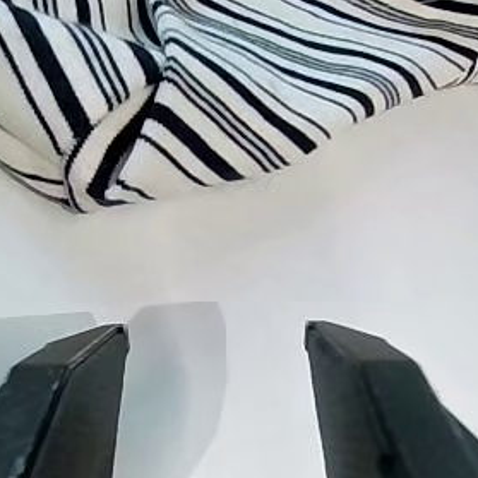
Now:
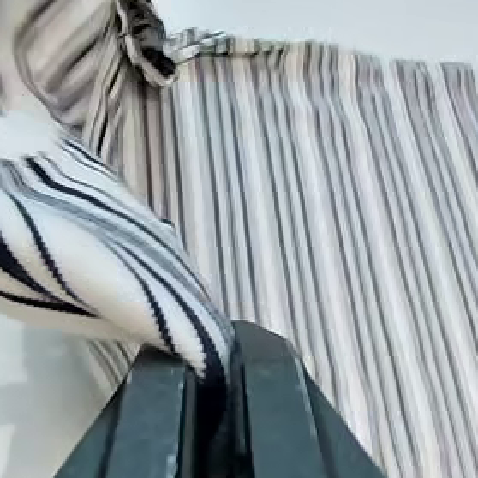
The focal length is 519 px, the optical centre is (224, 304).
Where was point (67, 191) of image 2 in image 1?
moved
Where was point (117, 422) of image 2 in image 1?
on the gripper
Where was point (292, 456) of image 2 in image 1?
on the gripper
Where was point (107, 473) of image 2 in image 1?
on the gripper
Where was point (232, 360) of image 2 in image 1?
on the gripper
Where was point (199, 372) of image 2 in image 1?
on the gripper
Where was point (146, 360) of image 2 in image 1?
on the gripper
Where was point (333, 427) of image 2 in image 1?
on the gripper
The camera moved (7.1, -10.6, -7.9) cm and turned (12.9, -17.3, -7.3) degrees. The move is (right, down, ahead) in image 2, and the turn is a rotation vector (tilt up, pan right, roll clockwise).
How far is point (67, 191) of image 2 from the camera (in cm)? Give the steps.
Same point in image 1: it moved, so can't triangulate
Estimated depth ~ 10.5 cm
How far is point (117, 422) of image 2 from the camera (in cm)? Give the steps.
Same point in image 1: it moves with the camera, so can't triangulate
Estimated depth ~ 6.8 cm
